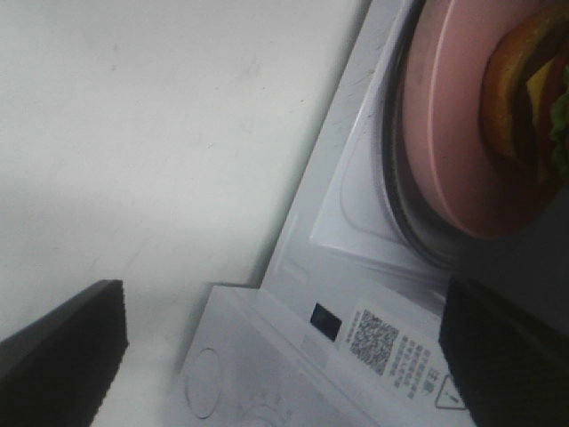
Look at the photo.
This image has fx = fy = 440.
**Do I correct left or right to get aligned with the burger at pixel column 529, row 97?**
Right

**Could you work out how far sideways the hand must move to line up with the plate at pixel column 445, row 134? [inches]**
Right by 4.5 inches

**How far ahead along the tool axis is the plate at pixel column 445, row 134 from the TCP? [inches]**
7.6 inches

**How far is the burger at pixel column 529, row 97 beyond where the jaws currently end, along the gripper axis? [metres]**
0.190 metres

